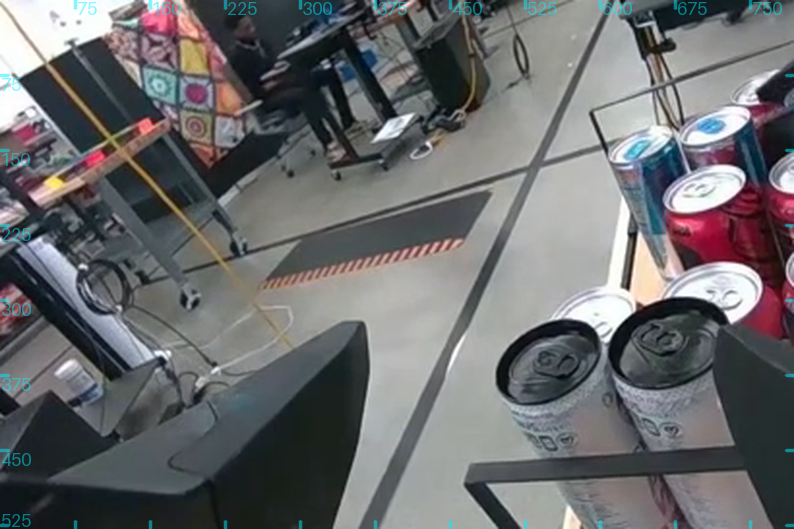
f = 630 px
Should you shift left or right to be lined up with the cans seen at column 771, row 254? right
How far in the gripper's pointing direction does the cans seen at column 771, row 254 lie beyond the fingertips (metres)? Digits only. 0.287
